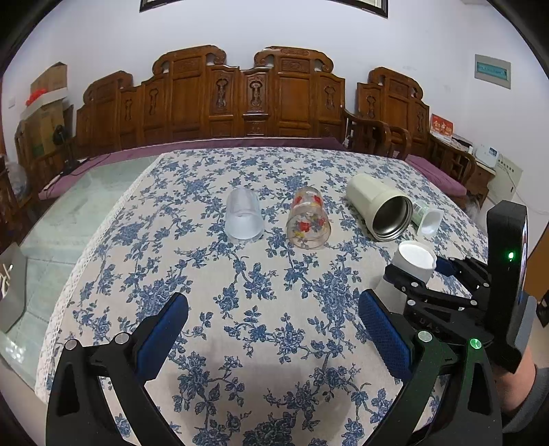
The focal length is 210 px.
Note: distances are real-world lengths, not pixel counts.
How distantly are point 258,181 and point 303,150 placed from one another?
300 mm

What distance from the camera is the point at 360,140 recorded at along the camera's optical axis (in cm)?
100.3

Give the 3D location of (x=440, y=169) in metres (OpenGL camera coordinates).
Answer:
(1.248, 0.478, -1.169)

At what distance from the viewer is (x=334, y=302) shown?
0.246 m

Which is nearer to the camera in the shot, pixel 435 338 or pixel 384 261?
pixel 435 338

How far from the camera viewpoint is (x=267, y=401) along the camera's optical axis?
15.3 cm

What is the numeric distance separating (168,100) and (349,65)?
126.2 cm

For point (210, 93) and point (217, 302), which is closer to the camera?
point (217, 302)

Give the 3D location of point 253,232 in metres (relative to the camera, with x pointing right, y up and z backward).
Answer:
(-0.032, 0.001, -0.321)

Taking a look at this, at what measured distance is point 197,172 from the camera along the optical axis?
520 mm

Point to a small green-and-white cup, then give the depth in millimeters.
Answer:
(427, 219), 351 millimeters

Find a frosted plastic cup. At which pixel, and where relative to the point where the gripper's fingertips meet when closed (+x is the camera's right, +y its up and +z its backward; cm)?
[243,218], offset (-4.4, 5.7, -17.5)

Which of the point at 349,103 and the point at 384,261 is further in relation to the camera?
the point at 349,103

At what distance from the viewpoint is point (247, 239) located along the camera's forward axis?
32.5cm

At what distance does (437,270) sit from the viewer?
0.189 m

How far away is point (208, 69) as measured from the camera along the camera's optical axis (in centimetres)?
100.6

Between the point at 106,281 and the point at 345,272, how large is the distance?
0.354 m

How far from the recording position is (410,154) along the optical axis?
4.223 ft

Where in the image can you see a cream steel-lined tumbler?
(379, 209)

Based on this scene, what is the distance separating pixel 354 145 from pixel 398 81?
810 mm
